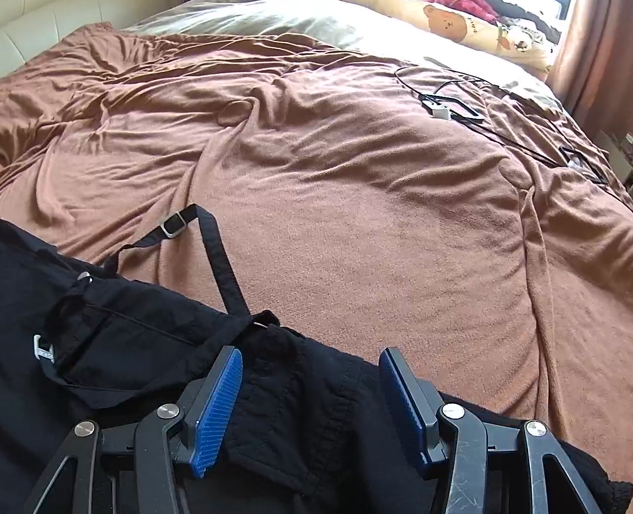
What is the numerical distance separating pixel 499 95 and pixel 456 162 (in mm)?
369

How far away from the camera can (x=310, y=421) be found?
140mm

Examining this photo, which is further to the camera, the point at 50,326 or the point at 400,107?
the point at 400,107

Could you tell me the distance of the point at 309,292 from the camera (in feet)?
0.748

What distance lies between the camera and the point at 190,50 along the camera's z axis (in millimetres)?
612

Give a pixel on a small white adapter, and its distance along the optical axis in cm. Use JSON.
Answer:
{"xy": [439, 110], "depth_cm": 38.7}

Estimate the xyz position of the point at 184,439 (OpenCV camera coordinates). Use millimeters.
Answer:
(-34, 46, 64)

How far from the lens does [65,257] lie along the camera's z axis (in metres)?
0.220

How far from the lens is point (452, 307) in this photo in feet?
0.734

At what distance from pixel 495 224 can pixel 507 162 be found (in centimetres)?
11.1

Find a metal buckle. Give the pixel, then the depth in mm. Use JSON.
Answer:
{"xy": [174, 225], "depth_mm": 249}

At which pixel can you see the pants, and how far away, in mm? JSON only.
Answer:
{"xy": [128, 309], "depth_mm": 178}

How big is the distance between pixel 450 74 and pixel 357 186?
0.465m

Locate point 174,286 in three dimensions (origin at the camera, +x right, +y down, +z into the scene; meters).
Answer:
(-0.109, 0.021, 0.220)

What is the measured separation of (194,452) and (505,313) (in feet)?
0.809

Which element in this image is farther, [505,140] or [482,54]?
[482,54]

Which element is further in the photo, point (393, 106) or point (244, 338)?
point (393, 106)

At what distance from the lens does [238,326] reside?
0.171 m

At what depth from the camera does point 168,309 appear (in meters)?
0.178

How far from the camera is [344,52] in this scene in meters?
0.540

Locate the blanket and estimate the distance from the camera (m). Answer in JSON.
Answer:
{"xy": [363, 191], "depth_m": 0.297}
